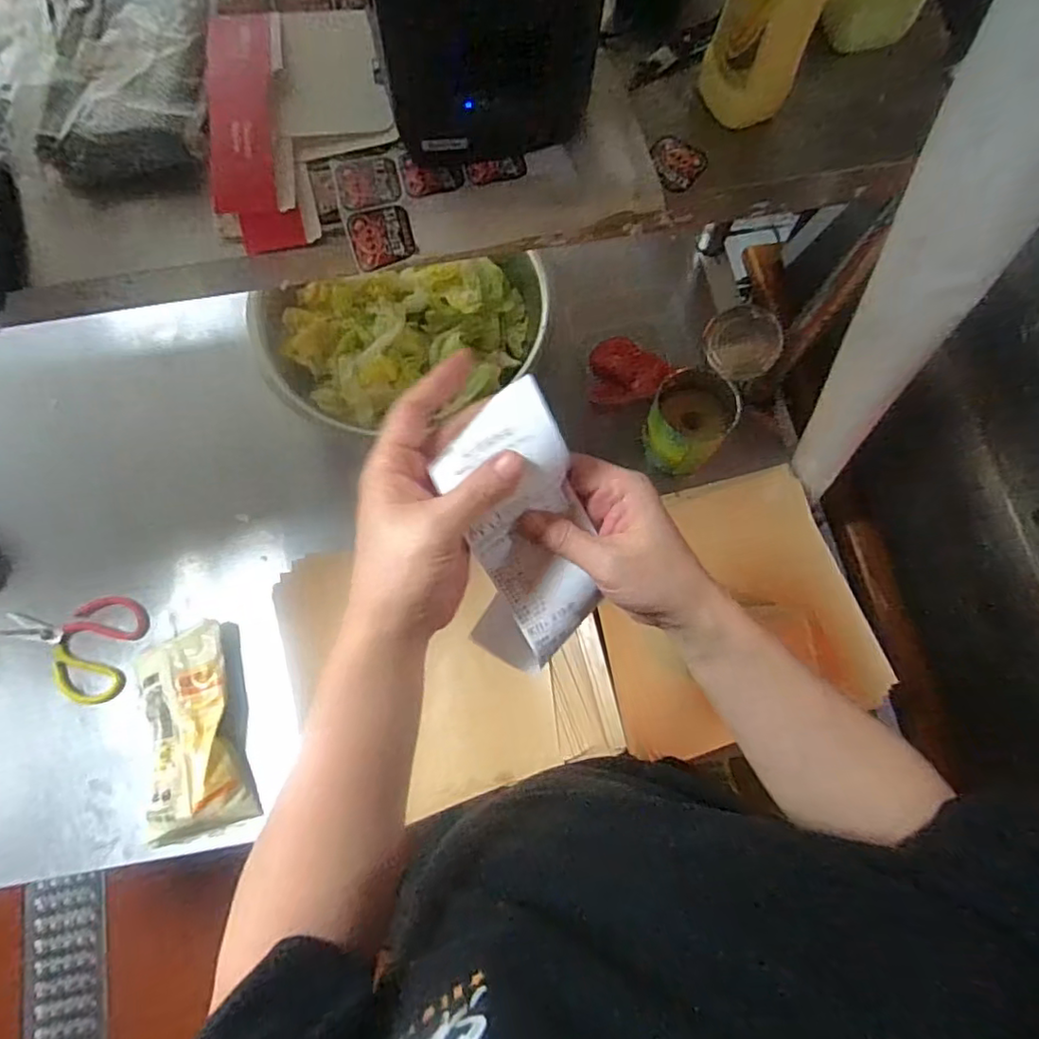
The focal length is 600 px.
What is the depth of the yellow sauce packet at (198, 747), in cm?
71.9
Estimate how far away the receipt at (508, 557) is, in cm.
38.9
